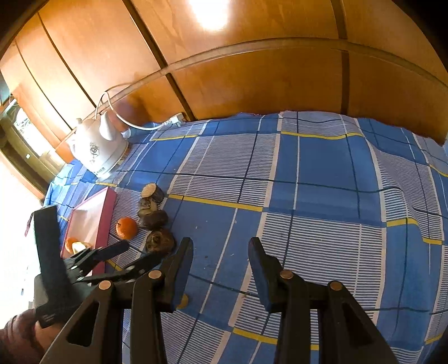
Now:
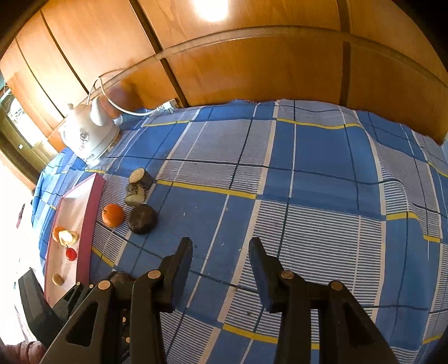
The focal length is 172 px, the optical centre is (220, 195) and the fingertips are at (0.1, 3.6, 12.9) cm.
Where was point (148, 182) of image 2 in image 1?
[159, 196]
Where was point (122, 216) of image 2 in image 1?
[135, 229]
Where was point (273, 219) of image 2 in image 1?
[279, 230]
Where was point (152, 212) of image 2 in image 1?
[164, 226]
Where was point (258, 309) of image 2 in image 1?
[265, 313]
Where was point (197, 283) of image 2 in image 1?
[209, 291]
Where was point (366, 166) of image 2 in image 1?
[367, 174]
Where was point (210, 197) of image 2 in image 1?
[220, 210]
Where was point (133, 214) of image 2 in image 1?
[146, 227]
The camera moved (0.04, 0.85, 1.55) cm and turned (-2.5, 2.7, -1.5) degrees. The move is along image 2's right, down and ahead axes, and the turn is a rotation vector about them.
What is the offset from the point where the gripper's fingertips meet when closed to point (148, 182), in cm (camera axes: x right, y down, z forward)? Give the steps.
Same point in image 1: (159, 196)
Lens distortion: small
Corrected for the turn = (159, 196) rotated by (2.5, -2.7, 1.5) degrees = (150, 187)
Disparity in y = 187 - 182 = 5 px, too small to triangulate
Depth by eye ≈ 26.8 cm
Right of the camera ≈ -12.1 cm
Down from the camera ≈ -2.3 cm
From the fingertips = (right, down, depth) - fingertips = (-12.1, -2.3, 26.8) - (0.1, 3.6, 12.9) = (-12.2, -5.9, 13.9) cm
Would closing now pinch that exact spot? no
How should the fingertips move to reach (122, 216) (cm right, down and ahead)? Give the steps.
Same point in image 1: (135, 229)
Lens distortion: too large to triangulate
Depth by eye ≈ 24.1 cm
Right of the camera ≈ -15.7 cm
Down from the camera ≈ 3.2 cm
From the fingertips = (right, down, depth) - fingertips = (-15.7, 3.2, 24.1) - (0.1, 3.6, 12.9) = (-15.8, -0.4, 11.2) cm
Would closing now pinch that exact spot? no
